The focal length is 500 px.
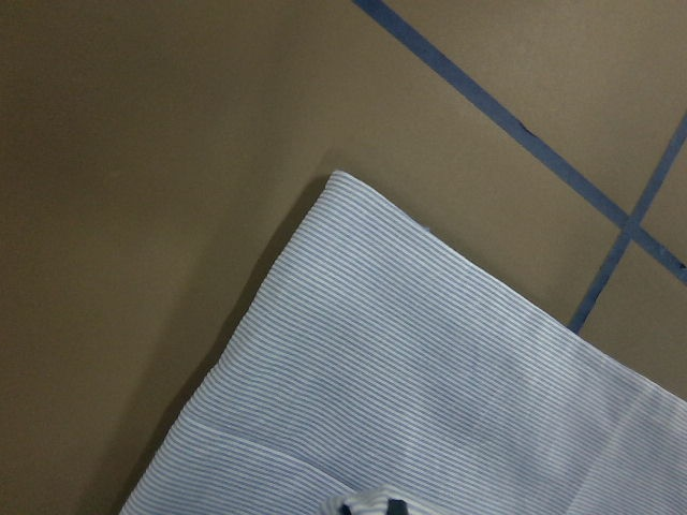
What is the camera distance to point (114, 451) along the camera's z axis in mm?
229

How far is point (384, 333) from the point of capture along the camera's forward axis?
0.829ft

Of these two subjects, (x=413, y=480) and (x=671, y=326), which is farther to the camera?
(x=671, y=326)

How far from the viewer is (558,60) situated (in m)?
0.279

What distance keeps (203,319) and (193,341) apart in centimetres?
1.1

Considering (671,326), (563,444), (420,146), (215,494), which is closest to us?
(215,494)

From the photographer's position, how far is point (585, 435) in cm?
30.1

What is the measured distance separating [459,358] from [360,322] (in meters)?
0.061

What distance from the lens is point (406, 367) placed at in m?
0.258

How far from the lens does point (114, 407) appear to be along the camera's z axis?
0.747ft

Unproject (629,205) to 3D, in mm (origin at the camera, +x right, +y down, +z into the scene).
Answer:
(174, -34, 304)

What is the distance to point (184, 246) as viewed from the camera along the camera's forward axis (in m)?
0.230

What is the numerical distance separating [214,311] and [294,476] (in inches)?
3.60

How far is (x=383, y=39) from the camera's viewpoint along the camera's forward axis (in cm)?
24.8

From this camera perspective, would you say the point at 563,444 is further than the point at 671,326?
No

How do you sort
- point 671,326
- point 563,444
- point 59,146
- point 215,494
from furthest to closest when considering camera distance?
point 671,326 > point 563,444 > point 215,494 > point 59,146

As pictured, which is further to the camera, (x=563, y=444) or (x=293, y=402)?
(x=563, y=444)

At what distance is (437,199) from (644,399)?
185 millimetres

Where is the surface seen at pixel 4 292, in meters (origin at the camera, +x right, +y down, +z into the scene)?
(-0.144, 0.014, 0.211)

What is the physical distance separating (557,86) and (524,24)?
1.53 inches

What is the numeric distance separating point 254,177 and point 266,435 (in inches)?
4.87

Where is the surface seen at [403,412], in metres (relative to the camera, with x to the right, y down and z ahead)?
(0.030, 0.079, 0.258)

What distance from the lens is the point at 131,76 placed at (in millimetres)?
216
